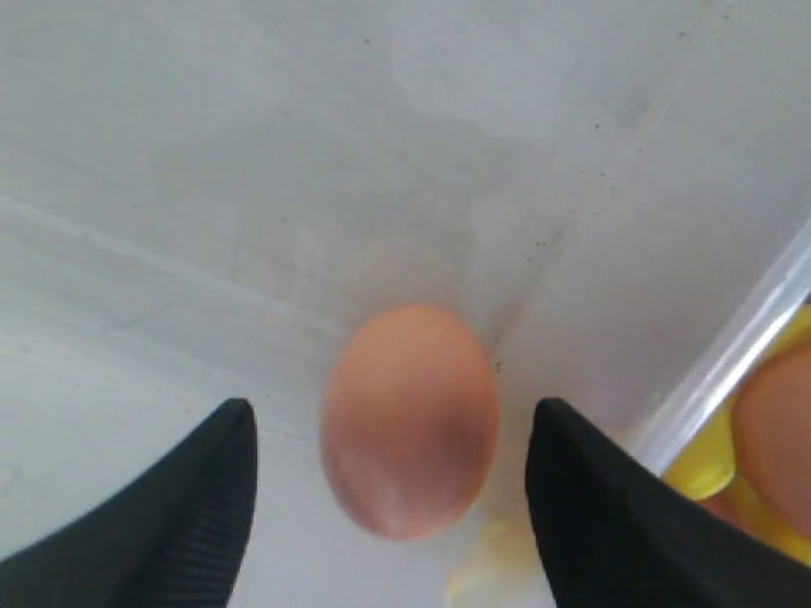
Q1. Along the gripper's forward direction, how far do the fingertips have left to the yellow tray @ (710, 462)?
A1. 0.6 cm

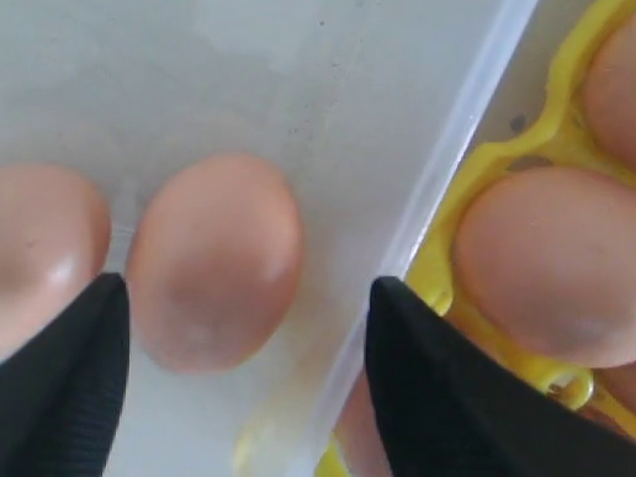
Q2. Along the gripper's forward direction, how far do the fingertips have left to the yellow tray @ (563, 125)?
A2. 3.1 cm

